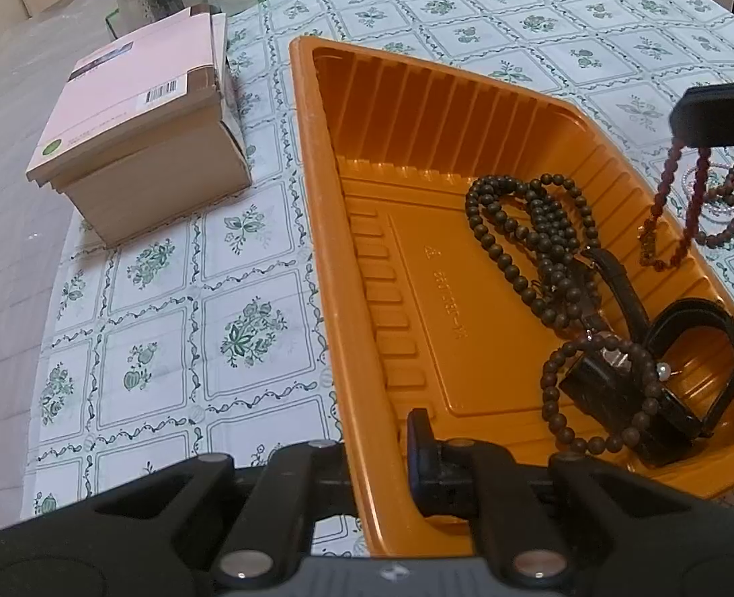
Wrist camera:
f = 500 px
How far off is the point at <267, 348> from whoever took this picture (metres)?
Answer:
The depth is 0.313 metres.
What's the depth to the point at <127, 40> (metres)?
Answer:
Depth: 0.456 metres.
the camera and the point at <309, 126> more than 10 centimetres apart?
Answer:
Yes.
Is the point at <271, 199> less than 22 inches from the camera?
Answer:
Yes.
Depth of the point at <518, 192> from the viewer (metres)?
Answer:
About 0.296 metres from the camera.
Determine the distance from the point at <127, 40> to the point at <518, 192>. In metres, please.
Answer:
Roughly 0.450 metres.
